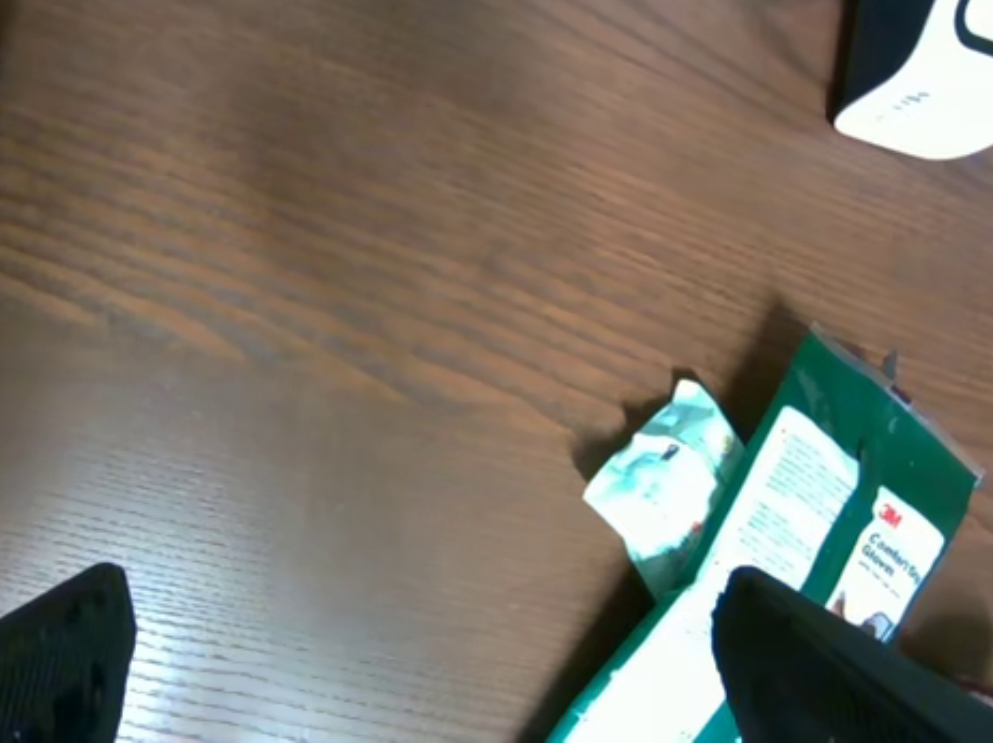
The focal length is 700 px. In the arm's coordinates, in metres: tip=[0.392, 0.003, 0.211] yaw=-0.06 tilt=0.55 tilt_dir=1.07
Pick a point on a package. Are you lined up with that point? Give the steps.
Package: at (654, 488)
Going straight down, the gripper lands at: (283, 451)
Offset right in the image ≈ 0.166 m
Offset up in the image ≈ -0.016 m
Image right, in the arm's axes = (cos(yaw), sin(yaw)) = (cos(-0.06), sin(-0.06)) = (0.998, -0.060)
Image up, in the arm's axes = (-sin(yaw), cos(yaw)) = (0.060, 0.998)
Move = offset right · image right + offset up · image up = 0.166 · (0.998, -0.060) + (-0.016) · (0.060, 0.998) = (0.165, -0.026) m
Target = tip + move = (0.392, 0.003) + (0.165, -0.026) = (0.557, -0.023) m
Length of the move = √(0.165² + (-0.026)²) = 0.167 m
Lined up (within 0.02 m)? 0.167 ≥ 0.02, so no
